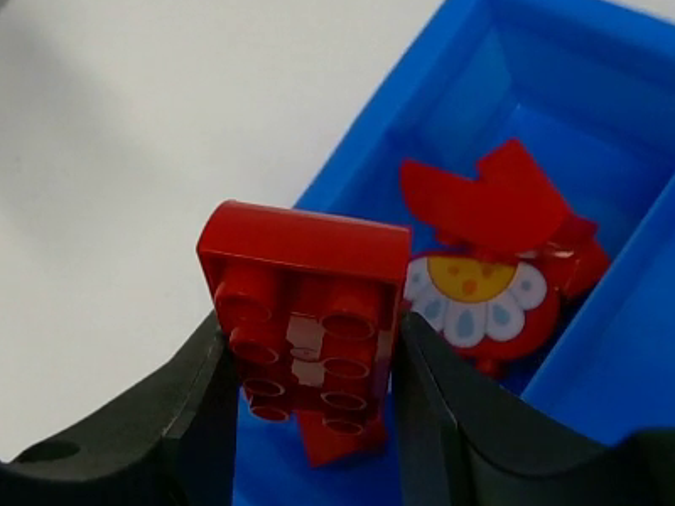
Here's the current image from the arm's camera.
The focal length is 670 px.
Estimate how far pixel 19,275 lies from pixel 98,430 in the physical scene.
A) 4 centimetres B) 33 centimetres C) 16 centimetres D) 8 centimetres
B

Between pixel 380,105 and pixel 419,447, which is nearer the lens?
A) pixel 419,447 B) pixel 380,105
A

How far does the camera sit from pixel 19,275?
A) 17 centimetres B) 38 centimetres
B

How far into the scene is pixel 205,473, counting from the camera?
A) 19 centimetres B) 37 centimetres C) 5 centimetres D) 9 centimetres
D

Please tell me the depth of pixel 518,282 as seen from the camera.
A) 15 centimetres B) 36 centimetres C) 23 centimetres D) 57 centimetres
C

